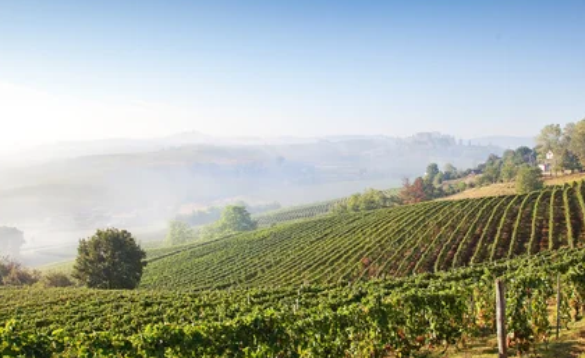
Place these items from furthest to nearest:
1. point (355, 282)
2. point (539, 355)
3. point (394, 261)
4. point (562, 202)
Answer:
point (562, 202), point (394, 261), point (355, 282), point (539, 355)

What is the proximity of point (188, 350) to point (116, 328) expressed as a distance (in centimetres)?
1751

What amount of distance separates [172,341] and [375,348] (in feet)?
22.0

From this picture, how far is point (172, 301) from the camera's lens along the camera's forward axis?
30.0m

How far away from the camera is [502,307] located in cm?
1097

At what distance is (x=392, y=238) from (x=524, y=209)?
19999 mm

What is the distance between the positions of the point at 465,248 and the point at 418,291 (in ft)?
116

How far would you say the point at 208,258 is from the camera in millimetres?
74923

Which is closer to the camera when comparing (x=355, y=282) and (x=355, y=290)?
(x=355, y=290)

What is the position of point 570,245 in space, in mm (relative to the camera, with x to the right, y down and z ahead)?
(27754, 6726, 41291)

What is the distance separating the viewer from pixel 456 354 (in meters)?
13.5

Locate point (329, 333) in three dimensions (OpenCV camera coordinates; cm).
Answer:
(98, 408, 1104)

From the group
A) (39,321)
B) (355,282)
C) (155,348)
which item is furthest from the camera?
(355,282)

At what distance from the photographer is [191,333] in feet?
28.6

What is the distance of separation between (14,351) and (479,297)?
15.1 meters

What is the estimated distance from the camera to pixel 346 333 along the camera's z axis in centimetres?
1155

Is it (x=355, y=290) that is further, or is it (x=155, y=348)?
(x=355, y=290)

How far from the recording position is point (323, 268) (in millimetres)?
51418

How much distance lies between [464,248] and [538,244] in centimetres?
767

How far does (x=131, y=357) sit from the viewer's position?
799 centimetres

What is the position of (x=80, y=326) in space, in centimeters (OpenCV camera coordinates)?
(-1235, 865, 2507)

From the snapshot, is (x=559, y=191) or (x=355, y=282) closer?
(x=355, y=282)

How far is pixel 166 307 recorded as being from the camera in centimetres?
2823
